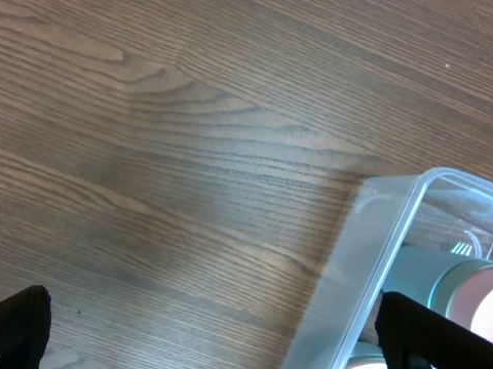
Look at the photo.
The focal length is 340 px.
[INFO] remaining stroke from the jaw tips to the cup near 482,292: 9 centimetres
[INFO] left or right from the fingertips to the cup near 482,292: Right
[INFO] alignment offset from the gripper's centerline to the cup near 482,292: 17 centimetres to the right; 8 centimetres down
